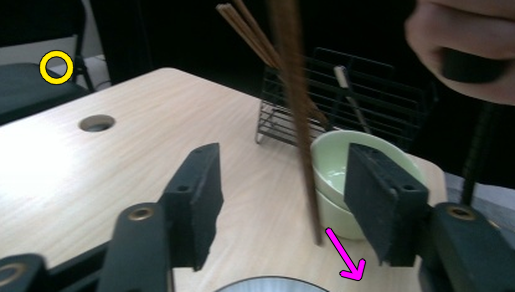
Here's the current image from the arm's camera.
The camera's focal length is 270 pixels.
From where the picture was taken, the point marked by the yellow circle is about 1447 millimetres away.
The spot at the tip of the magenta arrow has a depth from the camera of 274 millimetres.
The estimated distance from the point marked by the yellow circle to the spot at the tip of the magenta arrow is 1761 millimetres.
